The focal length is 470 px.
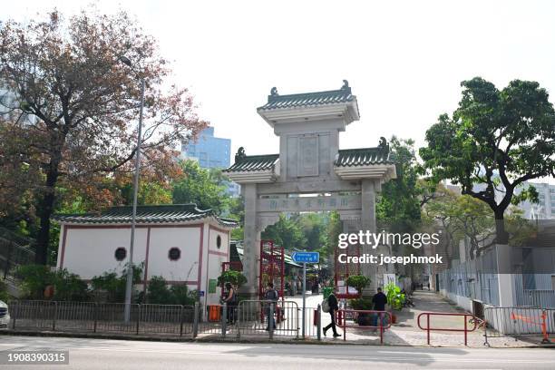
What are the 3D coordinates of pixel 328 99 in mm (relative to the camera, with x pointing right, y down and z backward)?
(1984, -3318, -18219)

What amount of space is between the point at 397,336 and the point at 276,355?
6198 millimetres

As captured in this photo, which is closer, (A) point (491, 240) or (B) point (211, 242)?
(B) point (211, 242)

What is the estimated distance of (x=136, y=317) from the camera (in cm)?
1641

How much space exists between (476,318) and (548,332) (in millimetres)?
2734

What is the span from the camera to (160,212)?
2092cm

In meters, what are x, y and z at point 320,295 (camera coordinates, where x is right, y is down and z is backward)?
(3.79, 9.69, -41.38)

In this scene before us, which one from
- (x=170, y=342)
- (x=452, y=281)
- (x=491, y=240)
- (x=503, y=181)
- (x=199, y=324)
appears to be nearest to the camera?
(x=170, y=342)

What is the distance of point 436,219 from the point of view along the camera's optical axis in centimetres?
4341

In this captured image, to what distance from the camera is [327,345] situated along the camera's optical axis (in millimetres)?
13242

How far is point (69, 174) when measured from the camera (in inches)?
806

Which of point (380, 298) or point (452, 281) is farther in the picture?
point (452, 281)

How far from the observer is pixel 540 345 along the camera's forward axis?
13516 mm

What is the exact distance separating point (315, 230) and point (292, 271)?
2850 centimetres

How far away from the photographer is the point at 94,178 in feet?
67.3

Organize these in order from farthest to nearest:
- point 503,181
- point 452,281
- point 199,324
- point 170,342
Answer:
1. point 452,281
2. point 503,181
3. point 199,324
4. point 170,342

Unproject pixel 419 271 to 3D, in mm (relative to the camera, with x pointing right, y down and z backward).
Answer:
(16524, 10083, -54781)

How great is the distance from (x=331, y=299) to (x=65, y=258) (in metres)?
12.7

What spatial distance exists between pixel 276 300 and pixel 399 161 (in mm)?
25218

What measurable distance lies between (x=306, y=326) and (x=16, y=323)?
10.1 m

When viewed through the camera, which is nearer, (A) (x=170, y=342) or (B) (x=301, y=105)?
(A) (x=170, y=342)

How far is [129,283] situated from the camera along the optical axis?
17266 mm

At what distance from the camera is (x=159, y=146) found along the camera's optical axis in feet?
75.9
